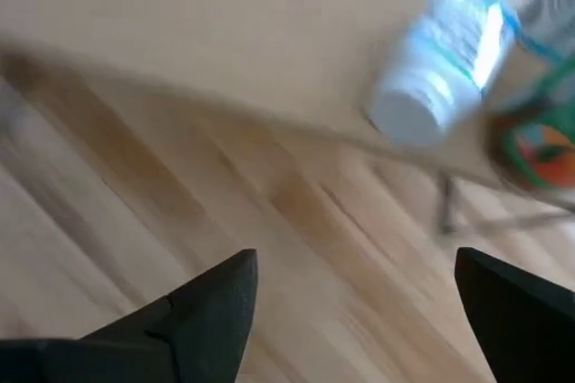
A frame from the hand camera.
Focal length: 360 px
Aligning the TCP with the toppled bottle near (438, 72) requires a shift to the right.
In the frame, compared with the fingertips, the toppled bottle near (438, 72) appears higher.
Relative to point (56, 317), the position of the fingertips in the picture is higher.
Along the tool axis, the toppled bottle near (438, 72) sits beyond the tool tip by 8cm.
